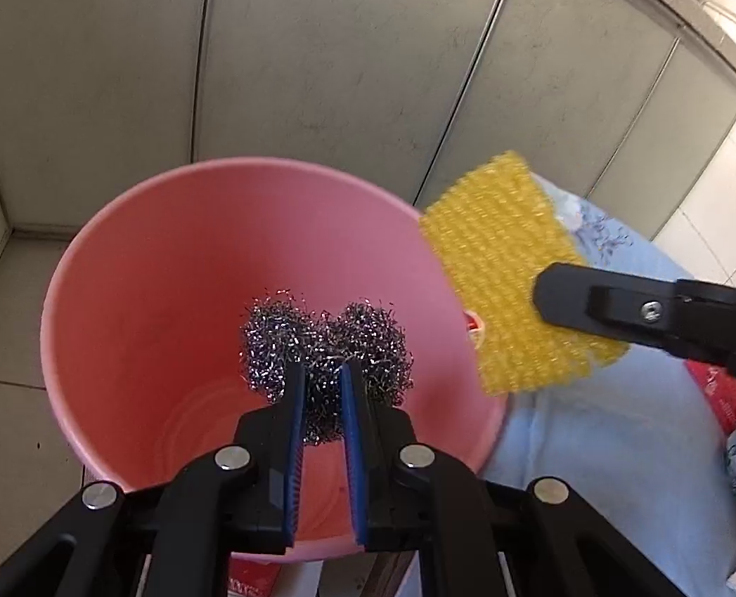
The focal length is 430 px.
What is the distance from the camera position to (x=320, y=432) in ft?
0.455

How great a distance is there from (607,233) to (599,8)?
1.506 feet

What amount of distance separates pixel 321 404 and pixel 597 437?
6.55 inches

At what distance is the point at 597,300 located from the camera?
0.108 meters

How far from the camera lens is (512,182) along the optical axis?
131 millimetres

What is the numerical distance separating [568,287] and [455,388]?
125 mm

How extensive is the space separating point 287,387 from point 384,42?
556 millimetres

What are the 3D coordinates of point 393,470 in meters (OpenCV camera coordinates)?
(0.005, 0.034, 0.081)

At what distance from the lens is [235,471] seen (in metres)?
0.076

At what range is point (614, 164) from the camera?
0.776 meters

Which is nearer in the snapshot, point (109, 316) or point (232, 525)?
point (232, 525)

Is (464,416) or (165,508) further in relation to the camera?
(464,416)

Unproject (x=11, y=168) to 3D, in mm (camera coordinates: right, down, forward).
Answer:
(-590, -209, 516)

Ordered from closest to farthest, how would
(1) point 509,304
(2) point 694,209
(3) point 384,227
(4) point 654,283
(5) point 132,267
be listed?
1. (4) point 654,283
2. (1) point 509,304
3. (5) point 132,267
4. (3) point 384,227
5. (2) point 694,209

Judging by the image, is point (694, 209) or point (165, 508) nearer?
point (165, 508)

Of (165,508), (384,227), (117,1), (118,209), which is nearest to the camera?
(165,508)

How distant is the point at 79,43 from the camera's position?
408 millimetres

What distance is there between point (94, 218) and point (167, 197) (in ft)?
0.160

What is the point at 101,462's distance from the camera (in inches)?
4.78

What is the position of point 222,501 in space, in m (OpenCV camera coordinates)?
(-0.025, 0.037, 0.070)

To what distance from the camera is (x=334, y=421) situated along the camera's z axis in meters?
0.137

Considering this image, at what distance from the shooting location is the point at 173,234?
9.44 inches

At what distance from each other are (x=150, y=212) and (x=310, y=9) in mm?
409
